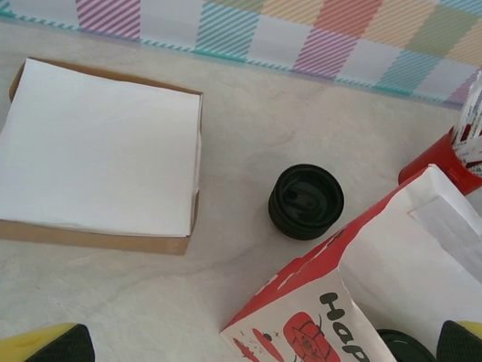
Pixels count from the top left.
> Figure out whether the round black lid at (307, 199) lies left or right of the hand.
Right
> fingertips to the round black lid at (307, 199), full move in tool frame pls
Right by 5.8 cm, down by 12.4 cm, forward by 35.2 cm
